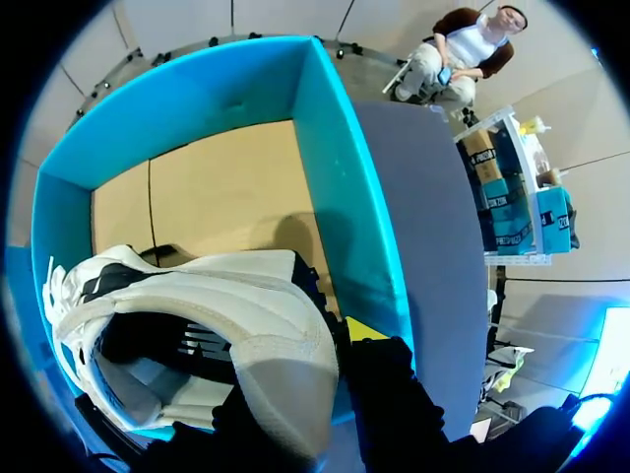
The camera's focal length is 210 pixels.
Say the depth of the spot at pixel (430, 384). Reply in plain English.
The depth of the spot at pixel (430, 384) is 28.7 centimeters.
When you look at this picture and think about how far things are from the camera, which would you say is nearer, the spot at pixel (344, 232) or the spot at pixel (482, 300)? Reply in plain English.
From the camera's viewpoint, the closer of the spot at pixel (344, 232) and the spot at pixel (482, 300) is the spot at pixel (344, 232).
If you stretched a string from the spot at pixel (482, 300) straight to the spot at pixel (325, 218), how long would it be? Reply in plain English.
The spot at pixel (482, 300) and the spot at pixel (325, 218) are 37.1 centimeters apart.
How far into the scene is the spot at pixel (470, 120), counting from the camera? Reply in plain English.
Along the camera's viewing axis, the spot at pixel (470, 120) is 142.8 centimeters out.
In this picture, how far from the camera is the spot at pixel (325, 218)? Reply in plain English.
The distance between the lens and the spot at pixel (325, 218) is 20.9 centimeters.
